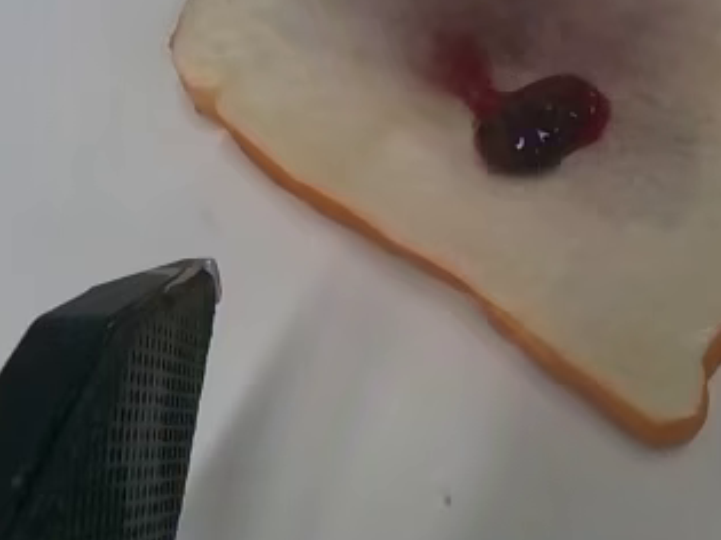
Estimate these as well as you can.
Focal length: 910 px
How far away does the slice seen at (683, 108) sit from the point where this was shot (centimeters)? ~15 cm
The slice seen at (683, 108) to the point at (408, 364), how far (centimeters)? ~6 cm
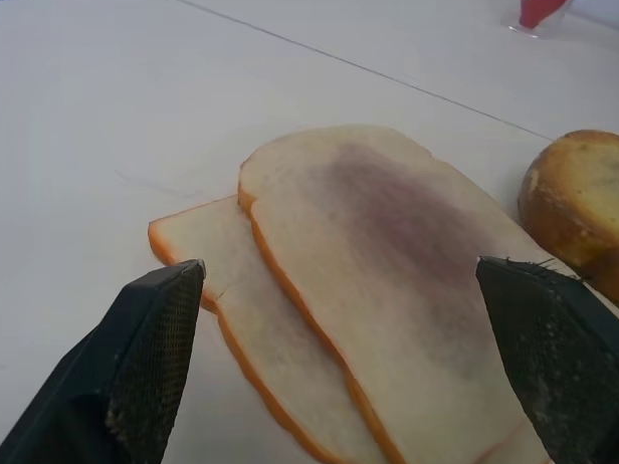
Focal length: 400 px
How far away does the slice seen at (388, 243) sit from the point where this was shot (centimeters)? ~15 cm
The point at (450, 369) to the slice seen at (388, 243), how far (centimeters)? ~5 cm
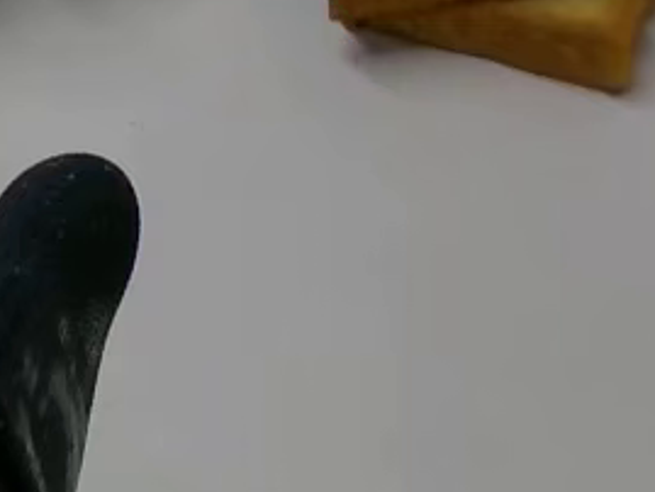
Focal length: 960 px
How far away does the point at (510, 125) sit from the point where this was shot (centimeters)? ~32 cm
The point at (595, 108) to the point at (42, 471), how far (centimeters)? ~28 cm
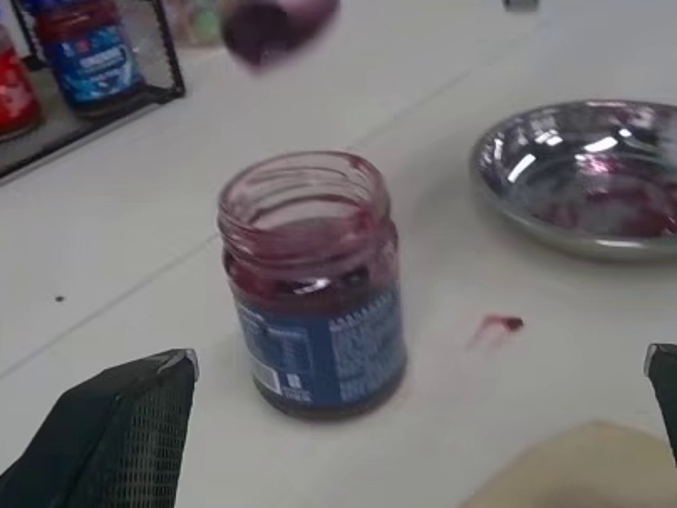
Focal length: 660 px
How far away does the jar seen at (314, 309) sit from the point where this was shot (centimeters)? ~20 cm
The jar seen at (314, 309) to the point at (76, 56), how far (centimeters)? ~33 cm
